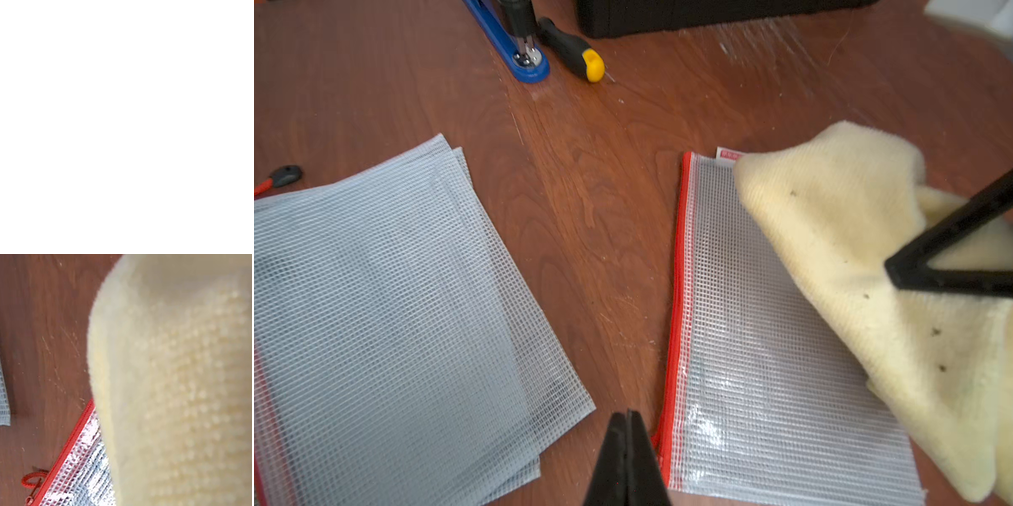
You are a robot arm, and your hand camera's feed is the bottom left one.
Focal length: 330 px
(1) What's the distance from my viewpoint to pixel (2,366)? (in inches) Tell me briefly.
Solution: In camera coordinates, pixel (2,366) has a depth of 9.8in.
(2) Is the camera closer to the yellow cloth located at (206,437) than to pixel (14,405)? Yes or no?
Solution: yes
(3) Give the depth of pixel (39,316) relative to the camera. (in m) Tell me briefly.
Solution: The distance between the lens and pixel (39,316) is 0.222m.
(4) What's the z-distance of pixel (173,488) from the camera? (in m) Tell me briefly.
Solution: The z-distance from the camera to pixel (173,488) is 0.061m.
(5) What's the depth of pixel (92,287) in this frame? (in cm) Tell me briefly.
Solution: The estimated depth of pixel (92,287) from the camera is 19.6cm.
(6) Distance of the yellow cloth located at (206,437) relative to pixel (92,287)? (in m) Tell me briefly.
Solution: As the crow flies, pixel (92,287) to the yellow cloth located at (206,437) is 0.150m.
